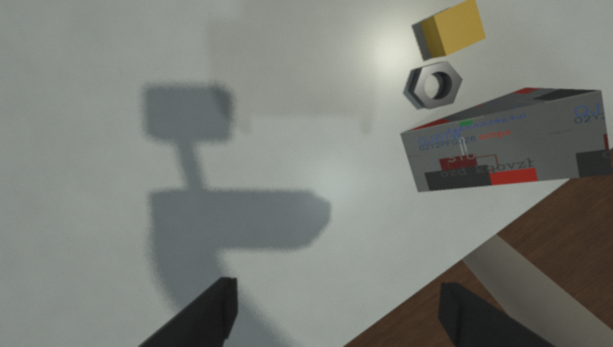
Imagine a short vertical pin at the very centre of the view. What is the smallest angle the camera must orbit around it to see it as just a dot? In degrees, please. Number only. 16
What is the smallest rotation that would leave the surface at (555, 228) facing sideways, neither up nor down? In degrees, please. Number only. 90
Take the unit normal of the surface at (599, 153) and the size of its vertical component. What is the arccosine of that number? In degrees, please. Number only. 34
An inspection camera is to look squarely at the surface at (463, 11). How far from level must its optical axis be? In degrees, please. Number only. 90
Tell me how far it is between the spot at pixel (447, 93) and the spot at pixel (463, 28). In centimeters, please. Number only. 4.6
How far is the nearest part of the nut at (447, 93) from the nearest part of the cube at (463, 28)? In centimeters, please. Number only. 0.4
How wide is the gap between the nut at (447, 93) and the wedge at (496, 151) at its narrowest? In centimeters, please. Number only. 1.2
